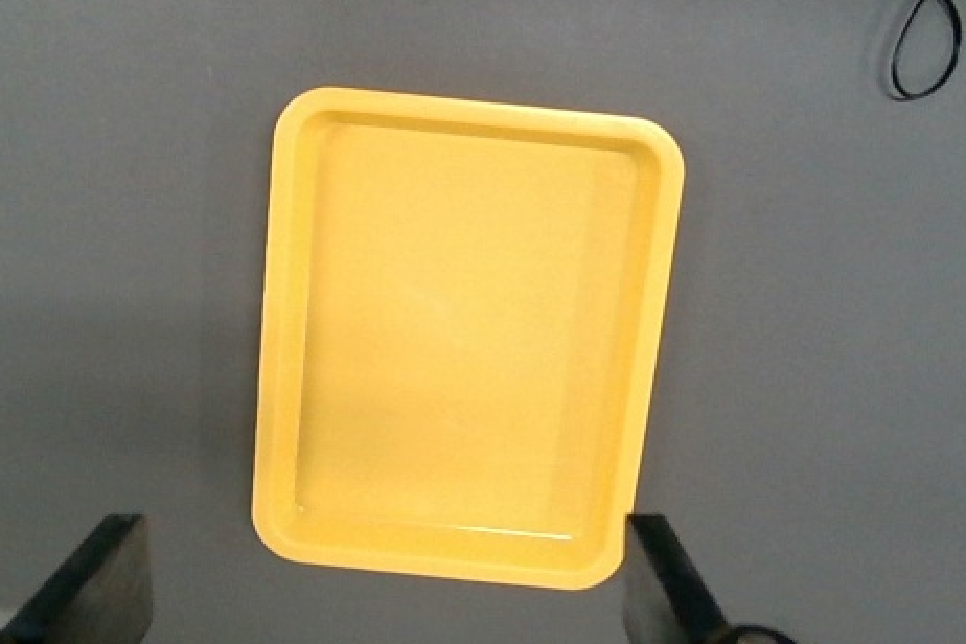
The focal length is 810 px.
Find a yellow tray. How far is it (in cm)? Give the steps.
Pixel: (467, 260)
Endpoints: (435, 576), (484, 104)
Size in the image = sqrt((484 - 435)^2 + (576 - 104)^2) = 475 px
Physical size: about 33.1 cm
Distance = focal length * physical size / size in the image = 810 * 33.1 / 475 = 56.4 cm
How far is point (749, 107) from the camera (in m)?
0.534
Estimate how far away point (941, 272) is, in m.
0.549
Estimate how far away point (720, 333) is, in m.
0.562
